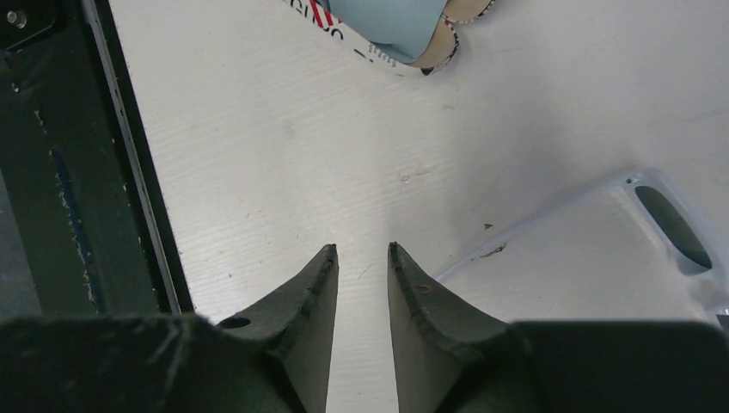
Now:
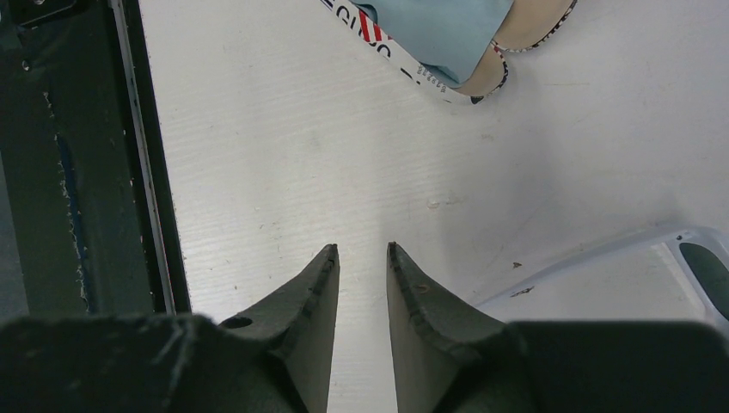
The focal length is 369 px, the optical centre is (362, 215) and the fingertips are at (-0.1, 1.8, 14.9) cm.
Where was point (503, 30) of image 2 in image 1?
[451, 3]
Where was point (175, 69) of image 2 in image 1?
[154, 75]
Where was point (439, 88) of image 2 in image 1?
[390, 63]
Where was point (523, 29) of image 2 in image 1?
[468, 1]
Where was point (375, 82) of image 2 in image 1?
[338, 66]
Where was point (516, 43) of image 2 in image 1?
[464, 14]
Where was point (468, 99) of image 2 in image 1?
[419, 71]
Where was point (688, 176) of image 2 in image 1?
[636, 123]
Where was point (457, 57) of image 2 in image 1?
[411, 34]
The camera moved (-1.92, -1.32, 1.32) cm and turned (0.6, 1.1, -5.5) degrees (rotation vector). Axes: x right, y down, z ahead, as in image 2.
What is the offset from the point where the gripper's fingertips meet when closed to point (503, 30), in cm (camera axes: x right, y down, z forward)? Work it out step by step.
Same point in image 1: (451, 3)
Lens distortion: small
With the camera's turn undone = (451, 3) rotated by (-0.6, -1.1, 5.5) degrees = (463, 18)
Disparity in x = 463 − 503 = -40 px
Pixels from centre = 463 − 362 = 101 px
Depth = (focal length × move right − pixels from centre × move ahead) ÷ disparity = (369 × (-1.92) − 101 × 1.32) ÷ (-40) = (-708.48 − 133.32) ÷ (-40) = -841.8 ÷ (-40) = 21.0 cm
Right of the camera ≈ 8.2 cm
Down from the camera ≈ -10.8 cm
Offset = (right, down, depth) − fingertips = (8.2, -10.8, 21.0) − (-0.1, 1.8, 14.9) = (8.3, -12.6, 6.1) cm
Between the fingers? no
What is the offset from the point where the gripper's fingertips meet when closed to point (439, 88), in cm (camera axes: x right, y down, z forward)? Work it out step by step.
Same point in image 1: (390, 63)
Lens distortion: small
With the camera's turn undone = (390, 63) rotated by (-0.6, -1.1, 5.5) degrees = (397, 71)
Disparity in x = 397 − 439 = -42 px
Pixels from centre = 397 − 362 = 35 px
Depth = (focal length × move right − pixels from centre × move ahead) ÷ disparity = (369 × (-1.92) − 35 × 1.32) ÷ (-42) = (-708.48 − 46.2) ÷ (-42) = -754.68 ÷ (-42) = 18.0 cm
Right of the camera = (x − centre x) × depth ÷ focal length = (439 − 362) × 18.0 ÷ 369 = 3.8 cm
Down from the camera = (y − centre y) × depth ÷ focal length = (88 − 215) × 18.0 ÷ 369 = -6.2 cm
Offset = (right, down, depth) − fingertips = (3.8, -6.2, 18.0) − (-0.1, 1.8, 14.9) = (3.9, -8.0, 3.1) cm
Between the fingers? no
